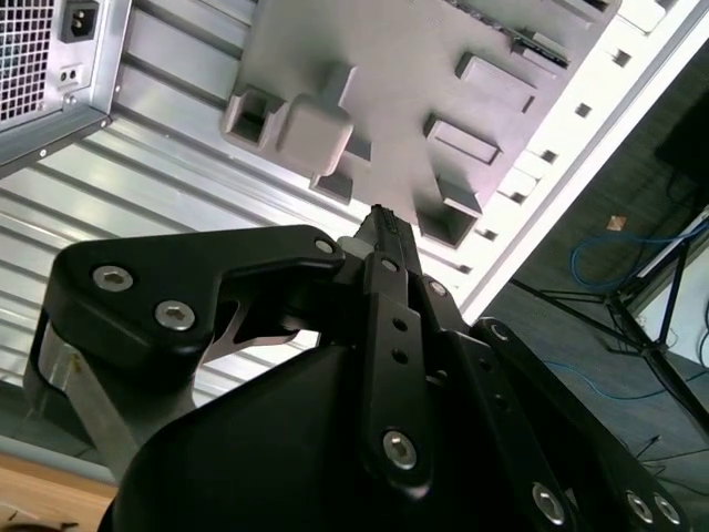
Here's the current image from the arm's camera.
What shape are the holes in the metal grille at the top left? The holes are small and square.
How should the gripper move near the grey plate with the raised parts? Slowly, without knocking the raised parts
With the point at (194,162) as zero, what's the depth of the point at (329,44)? -5.5 centimeters
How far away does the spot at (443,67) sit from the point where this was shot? 30.6 centimeters
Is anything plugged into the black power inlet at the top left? No, it's empty
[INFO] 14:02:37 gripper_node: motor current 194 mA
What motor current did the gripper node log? 194 mA
